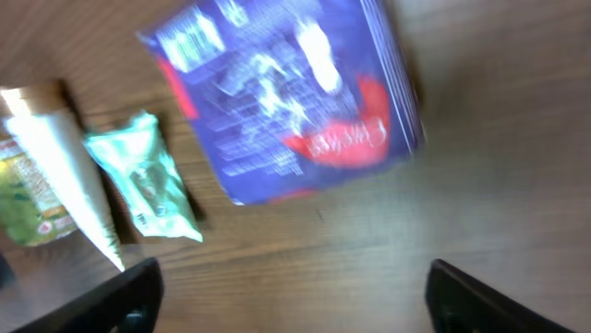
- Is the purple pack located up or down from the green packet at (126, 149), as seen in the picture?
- up
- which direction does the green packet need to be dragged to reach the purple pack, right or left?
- right
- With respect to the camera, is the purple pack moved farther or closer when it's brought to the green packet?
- farther
